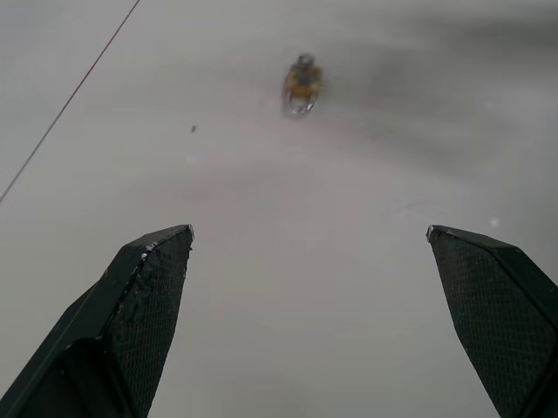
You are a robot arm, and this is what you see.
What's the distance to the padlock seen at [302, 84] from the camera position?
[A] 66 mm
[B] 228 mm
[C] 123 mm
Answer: B
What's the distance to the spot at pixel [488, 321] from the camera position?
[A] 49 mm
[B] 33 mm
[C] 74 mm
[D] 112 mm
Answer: C
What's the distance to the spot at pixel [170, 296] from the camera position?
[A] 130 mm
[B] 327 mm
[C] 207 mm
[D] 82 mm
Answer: D
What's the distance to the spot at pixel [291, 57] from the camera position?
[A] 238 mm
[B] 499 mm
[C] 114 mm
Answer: A
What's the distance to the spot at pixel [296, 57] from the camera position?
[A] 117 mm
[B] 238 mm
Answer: B
